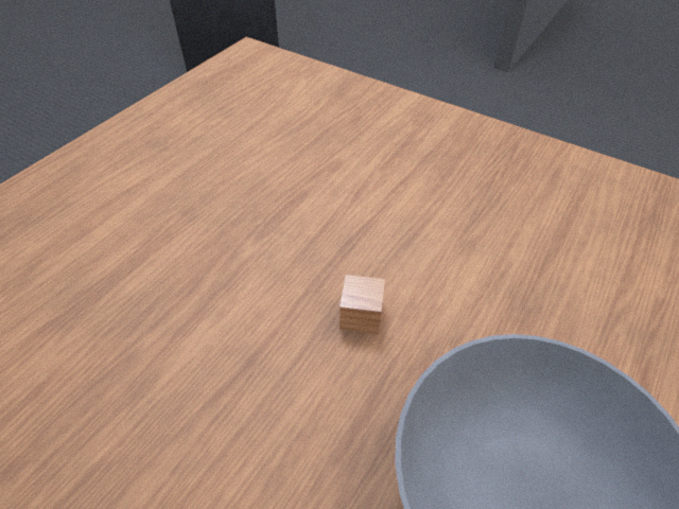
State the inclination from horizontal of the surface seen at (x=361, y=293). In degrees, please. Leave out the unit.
0
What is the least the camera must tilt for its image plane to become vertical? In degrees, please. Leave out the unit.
49
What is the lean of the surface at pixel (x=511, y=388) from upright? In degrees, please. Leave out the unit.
45
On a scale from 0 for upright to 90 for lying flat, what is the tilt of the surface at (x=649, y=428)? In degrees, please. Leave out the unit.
27
